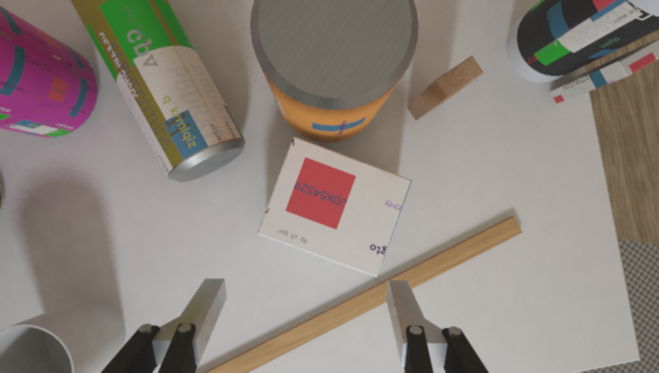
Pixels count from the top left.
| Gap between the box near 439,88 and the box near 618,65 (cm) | 7.9 |
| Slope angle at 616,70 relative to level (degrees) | 89 |
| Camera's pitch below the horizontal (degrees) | 88 |
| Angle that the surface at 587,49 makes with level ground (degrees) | 90 |
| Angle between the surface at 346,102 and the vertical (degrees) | 45 |
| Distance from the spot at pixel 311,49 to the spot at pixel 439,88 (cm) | 8.5 |
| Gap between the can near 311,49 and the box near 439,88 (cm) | 2.1 |
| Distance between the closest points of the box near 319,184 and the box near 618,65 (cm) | 13.2 |
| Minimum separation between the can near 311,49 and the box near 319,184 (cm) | 0.7 |
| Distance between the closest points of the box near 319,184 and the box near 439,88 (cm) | 4.7 |
